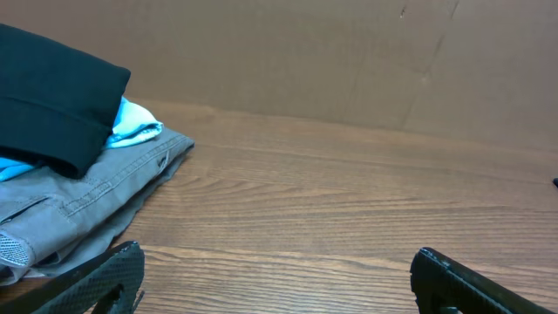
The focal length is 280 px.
**Question:** What is the depth value of the grey garment located at 55,206 in inches? Round it.
**Answer:** 8

**Question:** Tell me the distance between the camera and the black fabric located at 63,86. In inches, please. Round it.
**Answer:** 11

**Question:** With depth held fixed, what translation aligns the gripper with the black fabric in inches? Round it. Use signs: + is right and up.
**Answer:** -9, +0

**Question:** Is the gripper to the left of the grey garment located at 55,206 in the image?
**Answer:** No

